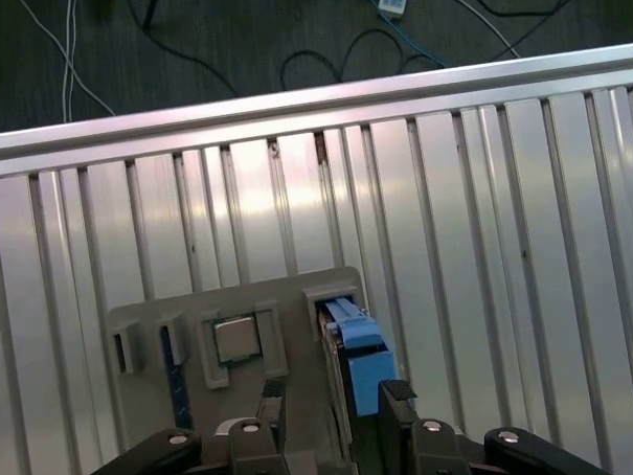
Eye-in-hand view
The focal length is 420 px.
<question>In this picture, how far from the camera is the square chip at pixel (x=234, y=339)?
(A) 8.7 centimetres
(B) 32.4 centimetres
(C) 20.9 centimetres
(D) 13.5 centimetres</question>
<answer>B</answer>
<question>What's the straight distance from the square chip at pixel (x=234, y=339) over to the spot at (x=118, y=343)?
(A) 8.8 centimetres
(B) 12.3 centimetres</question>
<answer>A</answer>
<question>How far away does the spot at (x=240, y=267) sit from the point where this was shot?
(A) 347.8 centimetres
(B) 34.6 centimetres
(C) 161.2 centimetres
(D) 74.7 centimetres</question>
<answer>B</answer>
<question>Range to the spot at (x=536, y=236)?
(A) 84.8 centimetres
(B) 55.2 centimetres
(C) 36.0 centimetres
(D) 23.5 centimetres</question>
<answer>C</answer>
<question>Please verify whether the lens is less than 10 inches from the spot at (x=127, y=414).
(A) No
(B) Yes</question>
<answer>A</answer>
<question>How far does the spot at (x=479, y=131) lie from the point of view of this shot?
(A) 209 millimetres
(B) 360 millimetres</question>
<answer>B</answer>
